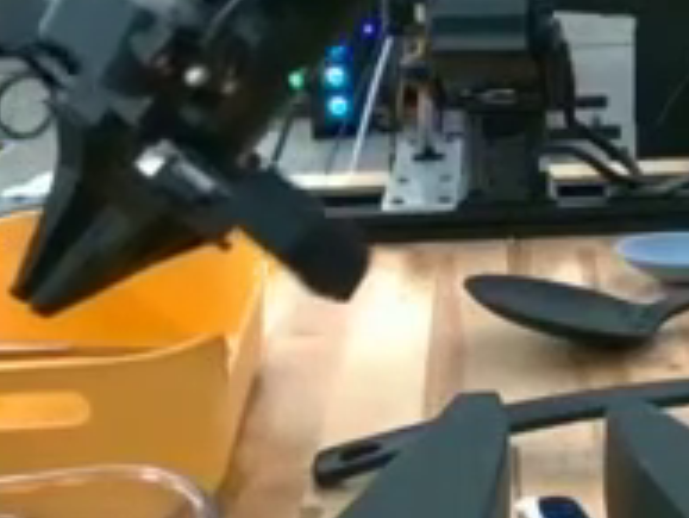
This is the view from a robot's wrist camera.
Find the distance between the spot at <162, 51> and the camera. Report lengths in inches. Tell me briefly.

Estimated at 16.2 inches.

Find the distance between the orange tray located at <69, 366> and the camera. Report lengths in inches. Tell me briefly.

Estimated at 16.4 inches.

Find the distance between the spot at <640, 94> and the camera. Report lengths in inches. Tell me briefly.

Estimated at 42.0 inches.

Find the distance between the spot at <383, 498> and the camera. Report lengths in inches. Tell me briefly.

Estimated at 3.3 inches.

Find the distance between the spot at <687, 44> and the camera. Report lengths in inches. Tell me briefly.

Estimated at 40.9 inches.

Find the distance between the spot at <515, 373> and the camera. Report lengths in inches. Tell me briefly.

Estimated at 21.0 inches.

